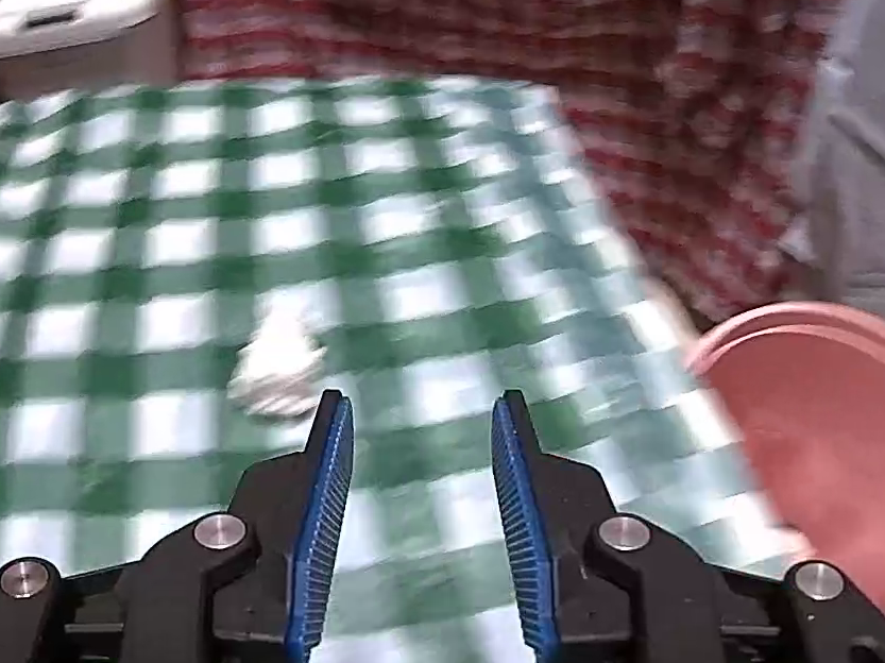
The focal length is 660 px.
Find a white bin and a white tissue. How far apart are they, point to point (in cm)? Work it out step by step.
White bin: at (90, 20), depth ≈ 51.6 cm
White tissue: at (278, 366), depth ≈ 25.0 cm
Offset across the image ≈ 35.3 cm
Depth offset = 51.6 − 25.0 = 26.6 cm
Distance = √(offset across the image² + depth offset²) = √(35.3² + 26.6²) = 44.2 cm
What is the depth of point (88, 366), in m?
0.27
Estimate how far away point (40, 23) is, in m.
0.51
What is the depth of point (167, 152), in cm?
39.9
